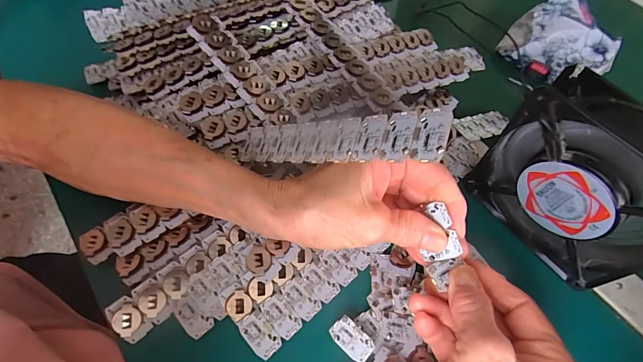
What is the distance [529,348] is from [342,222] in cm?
12.1

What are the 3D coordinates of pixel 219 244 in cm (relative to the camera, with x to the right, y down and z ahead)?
(-7.5, 4.7, 25.5)

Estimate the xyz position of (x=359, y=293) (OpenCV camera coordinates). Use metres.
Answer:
(0.028, 0.083, 0.250)

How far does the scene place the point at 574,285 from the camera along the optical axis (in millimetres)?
256

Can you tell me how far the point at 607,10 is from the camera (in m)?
0.51

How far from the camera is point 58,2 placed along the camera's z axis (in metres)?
0.45

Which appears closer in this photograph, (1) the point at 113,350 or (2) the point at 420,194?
(2) the point at 420,194

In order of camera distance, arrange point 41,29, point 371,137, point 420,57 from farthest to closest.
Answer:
point 41,29 > point 420,57 > point 371,137

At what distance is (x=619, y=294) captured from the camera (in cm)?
26.0

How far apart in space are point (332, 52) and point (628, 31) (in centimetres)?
47.9

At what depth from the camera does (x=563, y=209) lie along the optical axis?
0.23m

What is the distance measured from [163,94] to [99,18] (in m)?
0.16

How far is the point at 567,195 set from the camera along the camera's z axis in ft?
0.73

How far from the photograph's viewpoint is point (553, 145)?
217 mm

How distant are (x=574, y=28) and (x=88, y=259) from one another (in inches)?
20.27

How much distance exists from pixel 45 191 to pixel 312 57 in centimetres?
123.6

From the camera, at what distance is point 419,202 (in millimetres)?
227

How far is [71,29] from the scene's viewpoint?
0.46m

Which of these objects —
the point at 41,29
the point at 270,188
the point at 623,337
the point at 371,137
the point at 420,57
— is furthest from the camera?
the point at 41,29

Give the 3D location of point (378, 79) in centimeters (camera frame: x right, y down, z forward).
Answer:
(5.1, -8.9, 30.4)

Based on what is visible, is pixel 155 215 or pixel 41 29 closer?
pixel 155 215

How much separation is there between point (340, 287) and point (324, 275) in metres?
0.01
